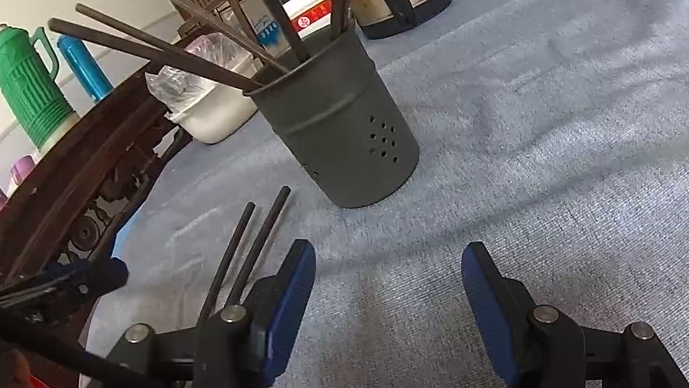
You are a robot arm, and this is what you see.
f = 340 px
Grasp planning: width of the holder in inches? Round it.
3 inches
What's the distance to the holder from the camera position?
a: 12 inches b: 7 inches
b
